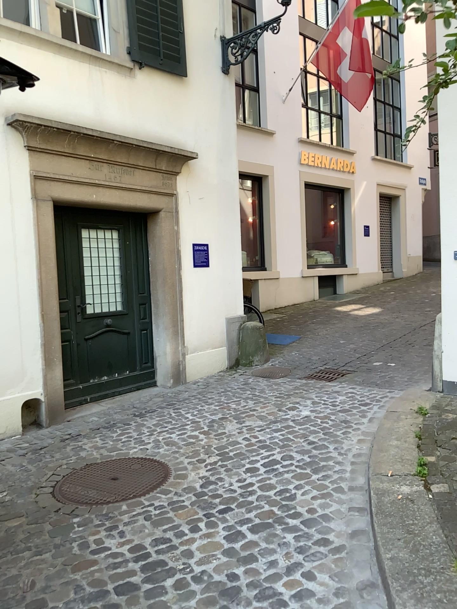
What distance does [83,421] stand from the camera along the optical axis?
448 centimetres

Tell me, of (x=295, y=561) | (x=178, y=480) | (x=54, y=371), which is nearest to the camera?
(x=295, y=561)

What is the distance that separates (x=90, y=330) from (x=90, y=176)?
146 cm

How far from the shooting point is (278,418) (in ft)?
13.7

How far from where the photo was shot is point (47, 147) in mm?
4391

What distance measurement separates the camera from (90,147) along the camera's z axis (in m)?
4.71

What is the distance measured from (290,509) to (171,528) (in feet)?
2.07

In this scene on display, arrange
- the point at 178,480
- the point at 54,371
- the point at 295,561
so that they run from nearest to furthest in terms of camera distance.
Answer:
1. the point at 295,561
2. the point at 178,480
3. the point at 54,371

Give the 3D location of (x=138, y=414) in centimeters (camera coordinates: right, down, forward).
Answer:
(-83, 101, 461)

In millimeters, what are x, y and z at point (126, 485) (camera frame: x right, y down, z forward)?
(-630, 1114, 3096)

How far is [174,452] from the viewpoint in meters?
3.64

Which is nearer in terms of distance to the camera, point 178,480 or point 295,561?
point 295,561

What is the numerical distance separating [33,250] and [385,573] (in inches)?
140

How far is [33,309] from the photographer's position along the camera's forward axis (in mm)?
4305

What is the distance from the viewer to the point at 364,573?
6.99ft

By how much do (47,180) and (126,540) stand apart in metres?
3.16

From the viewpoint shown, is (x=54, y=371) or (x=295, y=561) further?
(x=54, y=371)

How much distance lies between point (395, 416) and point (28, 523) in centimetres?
262

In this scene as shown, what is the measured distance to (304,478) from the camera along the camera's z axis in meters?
3.04

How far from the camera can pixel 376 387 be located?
4.77 metres

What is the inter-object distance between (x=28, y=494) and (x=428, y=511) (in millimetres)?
2272

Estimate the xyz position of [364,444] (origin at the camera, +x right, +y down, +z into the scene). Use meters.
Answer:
(0.91, 0.97, 3.44)
